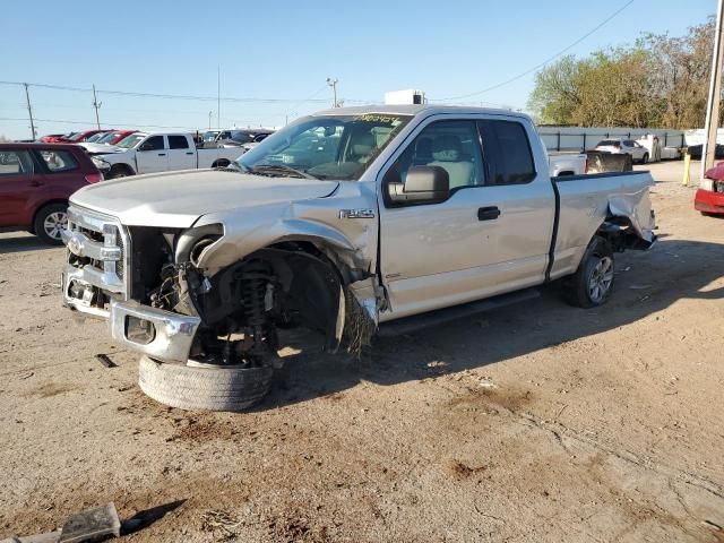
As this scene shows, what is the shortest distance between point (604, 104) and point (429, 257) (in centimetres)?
6143

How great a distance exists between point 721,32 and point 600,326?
17157 mm

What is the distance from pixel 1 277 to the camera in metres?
7.97

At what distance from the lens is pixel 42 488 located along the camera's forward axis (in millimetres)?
3275

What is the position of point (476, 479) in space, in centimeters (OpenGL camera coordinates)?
(63, -114, -349)

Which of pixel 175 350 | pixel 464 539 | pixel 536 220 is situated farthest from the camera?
pixel 536 220

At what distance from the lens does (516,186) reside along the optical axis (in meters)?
5.55

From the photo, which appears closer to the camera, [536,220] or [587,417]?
[587,417]

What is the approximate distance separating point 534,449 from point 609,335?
2.58 m

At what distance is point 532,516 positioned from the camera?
10.4ft

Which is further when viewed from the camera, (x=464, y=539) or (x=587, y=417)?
(x=587, y=417)

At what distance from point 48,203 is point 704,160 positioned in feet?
59.2

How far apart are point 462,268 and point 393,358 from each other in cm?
92

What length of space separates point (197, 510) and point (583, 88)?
215 feet

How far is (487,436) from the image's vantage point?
398cm

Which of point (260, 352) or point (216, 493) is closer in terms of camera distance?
point (216, 493)

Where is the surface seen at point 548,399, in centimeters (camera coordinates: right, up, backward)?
(133, -92, -454)

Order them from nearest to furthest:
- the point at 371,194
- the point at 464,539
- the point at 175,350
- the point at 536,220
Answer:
the point at 464,539, the point at 175,350, the point at 371,194, the point at 536,220

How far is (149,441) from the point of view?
378cm

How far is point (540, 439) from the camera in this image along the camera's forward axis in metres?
3.95

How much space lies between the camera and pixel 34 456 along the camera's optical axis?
358 cm

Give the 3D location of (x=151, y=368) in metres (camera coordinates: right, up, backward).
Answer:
(-1.41, -0.64, -4.25)

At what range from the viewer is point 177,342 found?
366cm
